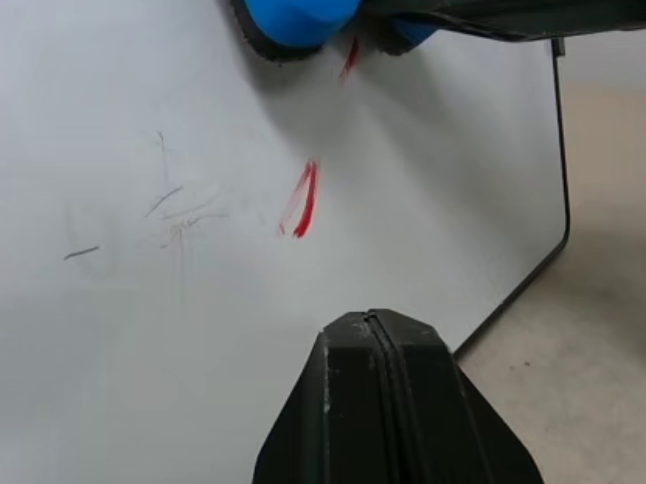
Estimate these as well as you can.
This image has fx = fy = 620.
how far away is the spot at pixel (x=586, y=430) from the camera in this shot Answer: 19.2 centimetres.
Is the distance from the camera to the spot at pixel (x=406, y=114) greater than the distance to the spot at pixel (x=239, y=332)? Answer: Yes.
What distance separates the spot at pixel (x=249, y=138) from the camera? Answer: 14.0 centimetres.
